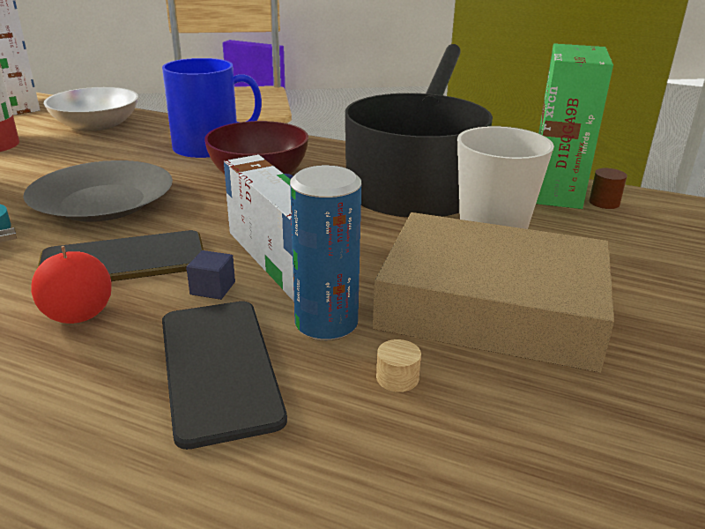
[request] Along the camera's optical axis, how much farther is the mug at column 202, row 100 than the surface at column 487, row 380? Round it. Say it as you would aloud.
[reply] Thirty-five centimetres
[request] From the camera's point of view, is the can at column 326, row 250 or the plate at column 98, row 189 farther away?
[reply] The plate
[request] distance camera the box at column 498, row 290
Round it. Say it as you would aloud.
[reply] Fifty-one centimetres
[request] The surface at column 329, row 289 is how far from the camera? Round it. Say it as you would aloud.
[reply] Fifty centimetres
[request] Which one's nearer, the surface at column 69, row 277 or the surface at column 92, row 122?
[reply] The surface at column 69, row 277
